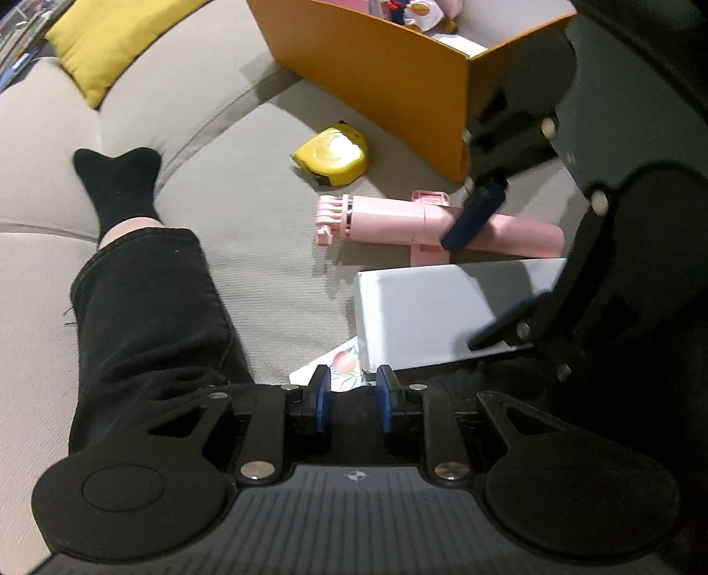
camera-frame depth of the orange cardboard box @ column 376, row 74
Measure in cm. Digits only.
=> 19.7
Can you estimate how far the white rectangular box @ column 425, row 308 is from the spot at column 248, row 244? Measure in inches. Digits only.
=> 6.4
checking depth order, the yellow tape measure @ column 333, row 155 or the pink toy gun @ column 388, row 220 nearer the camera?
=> pink toy gun
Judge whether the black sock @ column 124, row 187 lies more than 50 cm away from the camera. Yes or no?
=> No
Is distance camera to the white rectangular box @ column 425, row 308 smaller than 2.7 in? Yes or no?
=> No
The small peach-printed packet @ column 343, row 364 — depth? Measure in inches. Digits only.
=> 8.7
